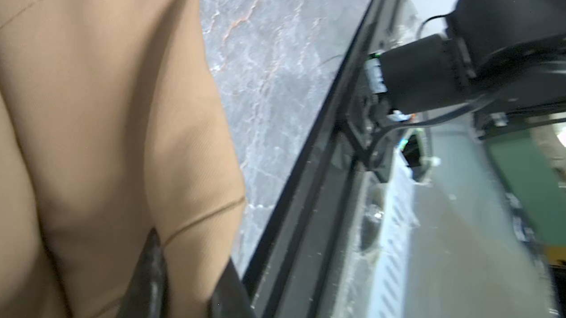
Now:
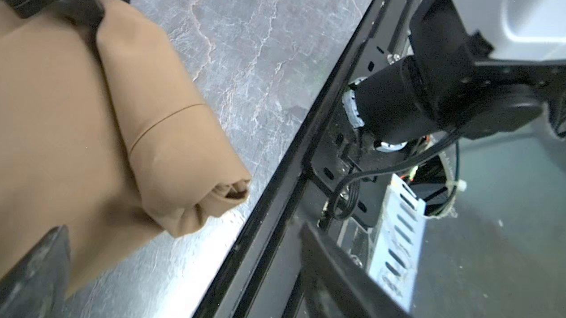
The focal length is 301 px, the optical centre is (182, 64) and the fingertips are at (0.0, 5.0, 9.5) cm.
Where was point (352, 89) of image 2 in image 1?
[374, 58]
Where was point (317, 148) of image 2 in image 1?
[349, 104]
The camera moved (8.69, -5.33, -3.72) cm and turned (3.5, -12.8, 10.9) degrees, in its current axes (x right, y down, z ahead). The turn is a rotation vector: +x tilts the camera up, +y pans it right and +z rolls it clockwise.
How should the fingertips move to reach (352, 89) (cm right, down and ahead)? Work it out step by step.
Same point in image 1: (374, 58)
Lens distortion: small
Without the rotation = (374, 58) rotated by (-3.5, 12.8, -10.9) degrees = (481, 27)
Parallax in x = 481 - 352 = 129 px
Pixels from centre = 481 - 182 = 299 px
Depth = (focal length * move right - pixels from centre * move ahead) / parallax = (301 * 8.69 - 299 * (-3.72)) / 129 = (2615.69 - (-1112.28)) / 129 = 3727.97 / 129 = 28.9 cm
Right of the camera ~ 16.3 cm
Down from the camera ~ 2.2 cm
From the fingertips = (right, down, depth) - fingertips = (16.3, 2.2, 28.9) - (0.0, 5.0, 9.5) = (16.3, -2.8, 19.4) cm
Between the fingers? no
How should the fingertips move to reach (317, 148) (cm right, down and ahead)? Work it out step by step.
Same point in image 1: (349, 104)
Lens distortion: small
Without the rotation = (349, 104) rotated by (-3.5, 12.8, -10.9) degrees = (461, 86)
Parallax in x = 461 - 317 = 144 px
Pixels from centre = 461 - 182 = 279 px
Depth = (focal length * move right - pixels from centre * move ahead) / parallax = (301 * 8.69 - 279 * (-3.72)) / 144 = (2615.69 - (-1037.88)) / 144 = 3653.57 / 144 = 25.4 cm
Right of the camera ~ 11.4 cm
Down from the camera ~ 6.7 cm
From the fingertips = (right, down, depth) - fingertips = (11.4, 6.7, 25.4) - (0.0, 5.0, 9.5) = (11.4, 1.7, 15.9) cm
Between the fingers? no
